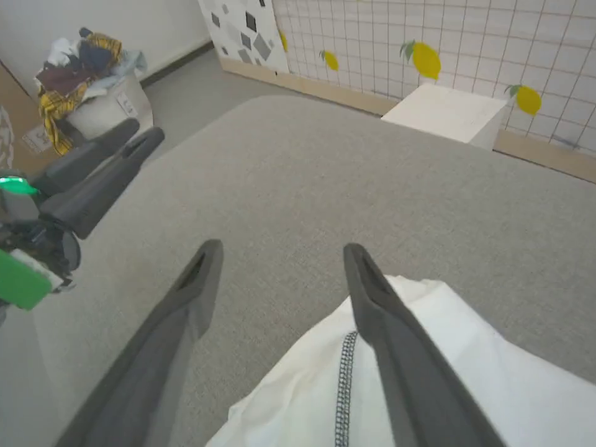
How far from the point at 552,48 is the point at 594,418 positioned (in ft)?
2.40

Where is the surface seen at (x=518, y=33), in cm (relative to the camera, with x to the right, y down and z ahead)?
(46.0, -39.8, 65.5)

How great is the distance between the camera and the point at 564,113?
0.69 meters

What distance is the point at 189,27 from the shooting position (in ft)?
5.79

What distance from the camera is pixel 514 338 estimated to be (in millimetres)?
215

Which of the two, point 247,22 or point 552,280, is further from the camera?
point 247,22

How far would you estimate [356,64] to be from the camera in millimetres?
1005

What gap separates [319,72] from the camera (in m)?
1.14

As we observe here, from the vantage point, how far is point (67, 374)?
0.873 ft

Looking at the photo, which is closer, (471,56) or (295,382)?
(295,382)

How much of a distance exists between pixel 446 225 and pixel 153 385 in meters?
0.28

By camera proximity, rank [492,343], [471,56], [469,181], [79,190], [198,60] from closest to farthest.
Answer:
1. [79,190]
2. [492,343]
3. [469,181]
4. [471,56]
5. [198,60]

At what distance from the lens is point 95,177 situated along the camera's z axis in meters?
0.17

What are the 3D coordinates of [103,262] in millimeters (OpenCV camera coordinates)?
(-232, 47, 345)

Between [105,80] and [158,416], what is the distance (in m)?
1.51

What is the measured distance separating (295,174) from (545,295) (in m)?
0.26

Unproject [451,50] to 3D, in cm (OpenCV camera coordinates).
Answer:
(37.8, -42.7, 77.3)

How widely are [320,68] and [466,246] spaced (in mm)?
1043

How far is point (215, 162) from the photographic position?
43.1cm

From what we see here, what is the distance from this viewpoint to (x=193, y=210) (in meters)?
0.37

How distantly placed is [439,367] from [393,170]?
0.31 m

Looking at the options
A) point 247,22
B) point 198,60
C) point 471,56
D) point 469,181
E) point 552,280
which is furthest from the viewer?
point 198,60
